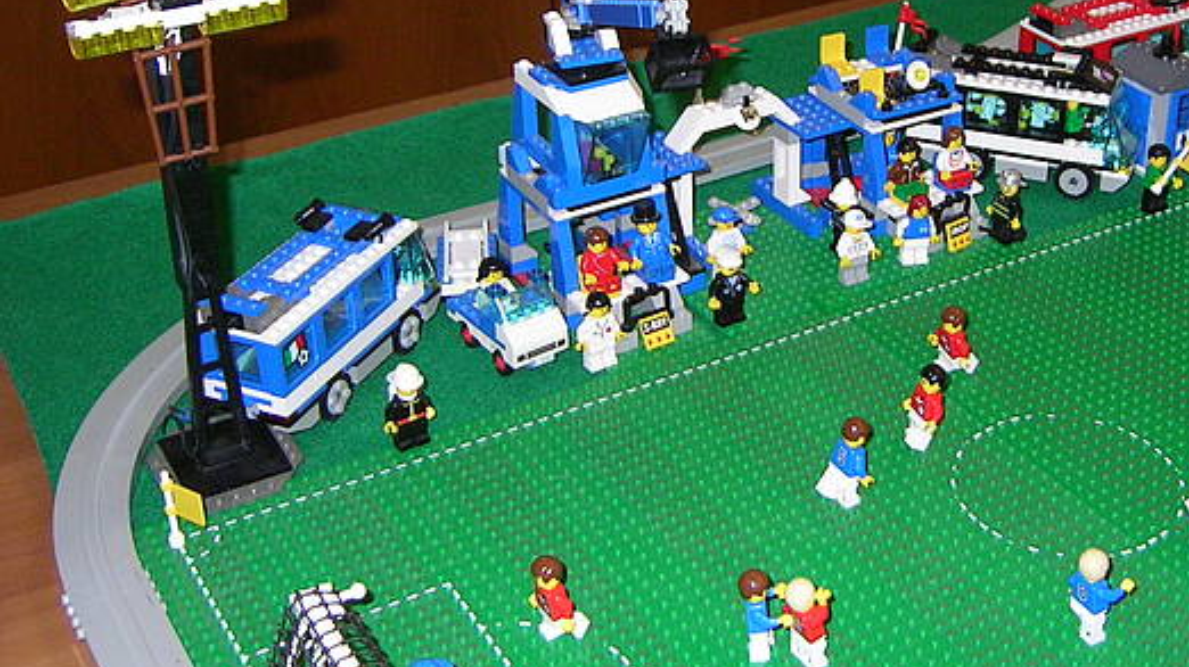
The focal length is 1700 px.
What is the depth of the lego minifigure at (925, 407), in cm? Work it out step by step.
Edges: (944, 369), (906, 445)
Real span ~ 4.0 cm
Span in pixels = sqrt((944 - 906)**2 + (445 - 369)**2) = 85 px
Depth = focal length * real span / span in pixels = 1700 * 4.0 / 85 = 80.0 cm
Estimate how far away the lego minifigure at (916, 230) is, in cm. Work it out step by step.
Edges: (919, 193), (911, 267)
Real span ~ 4.2 cm
Span in pixels = sqrt((919 - 911)**2 + (267 - 193)**2) = 74 px
Depth = focal length * real span / span in pixels = 1700 * 4.2 / 74 = 96.5 cm
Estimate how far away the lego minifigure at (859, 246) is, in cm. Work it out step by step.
Edges: (850, 208), (861, 283)
Real span ~ 4.2 cm
Span in pixels = sqrt((861 - 850)**2 + (283 - 208)**2) = 76 px
Depth = focal length * real span / span in pixels = 1700 * 4.2 / 76 = 93.9 cm
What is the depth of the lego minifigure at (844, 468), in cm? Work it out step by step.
Edges: (869, 423), (834, 504)
Real span ~ 4.0 cm
Span in pixels = sqrt((869 - 834)**2 + (504 - 423)**2) = 88 px
Depth = focal length * real span / span in pixels = 1700 * 4.0 / 88 = 77.3 cm
